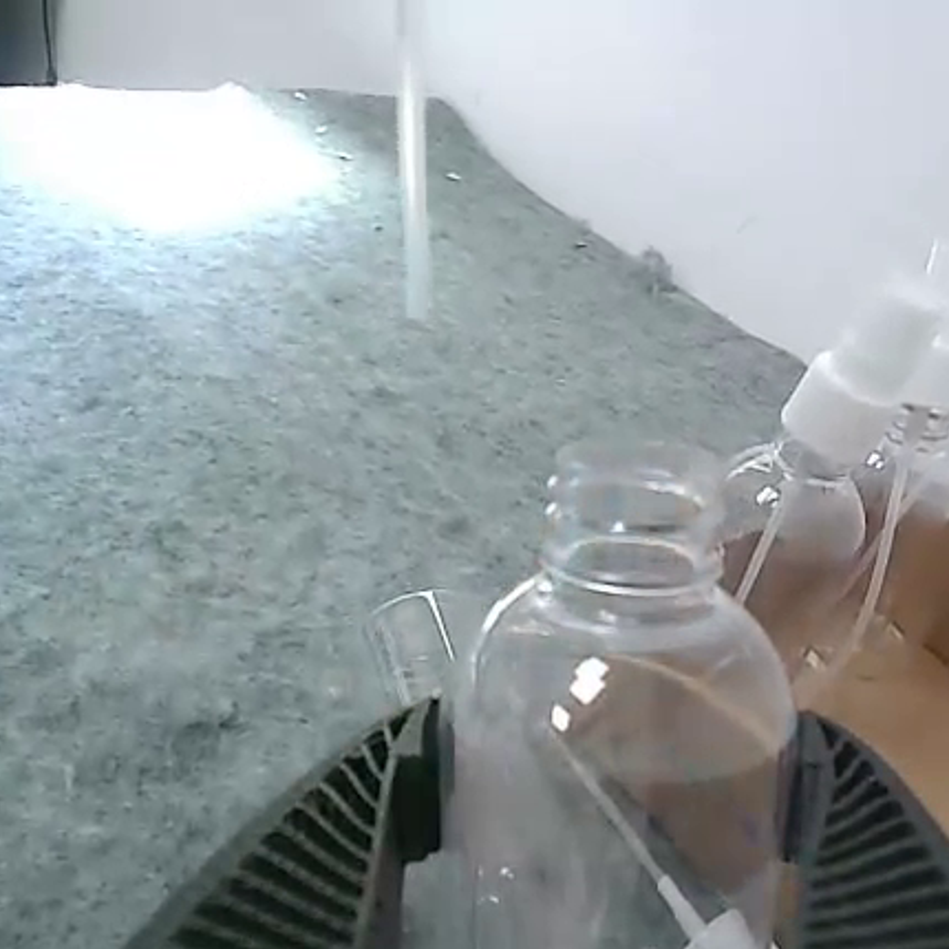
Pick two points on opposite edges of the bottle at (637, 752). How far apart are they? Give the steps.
Physical size ≈ 4.0 cm
Endpoints: (453, 746), (788, 758)
Size in the image = √((788 - 453)² + (758 - 746)²) = 335 px
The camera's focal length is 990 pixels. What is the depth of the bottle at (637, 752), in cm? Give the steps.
Distance = focal length · physical size / size in the image = 990 · 4.0 / 335 = 11.8 cm
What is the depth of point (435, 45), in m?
0.75
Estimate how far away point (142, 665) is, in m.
0.27
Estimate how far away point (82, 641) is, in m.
0.28
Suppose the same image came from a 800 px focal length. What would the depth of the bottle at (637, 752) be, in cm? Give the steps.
Distance = focal length · physical size / size in the image = 800 · 4.0 / 335 = 9.6 cm
